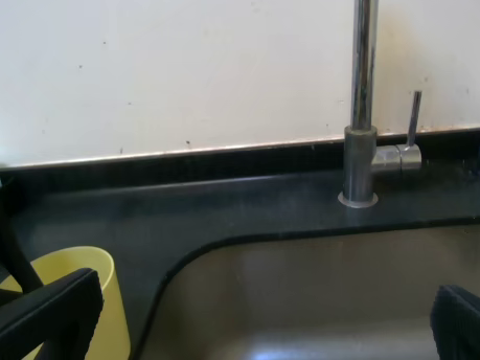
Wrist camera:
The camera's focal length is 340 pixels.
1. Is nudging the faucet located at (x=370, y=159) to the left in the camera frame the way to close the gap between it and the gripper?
Yes
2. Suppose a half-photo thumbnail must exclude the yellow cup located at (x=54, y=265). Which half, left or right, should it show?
Right
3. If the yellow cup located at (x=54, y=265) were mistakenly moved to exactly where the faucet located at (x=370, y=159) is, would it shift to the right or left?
Right
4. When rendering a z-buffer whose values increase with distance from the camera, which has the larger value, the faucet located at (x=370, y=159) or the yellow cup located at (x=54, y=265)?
The faucet
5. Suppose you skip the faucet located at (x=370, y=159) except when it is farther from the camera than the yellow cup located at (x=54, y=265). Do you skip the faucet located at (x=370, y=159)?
No
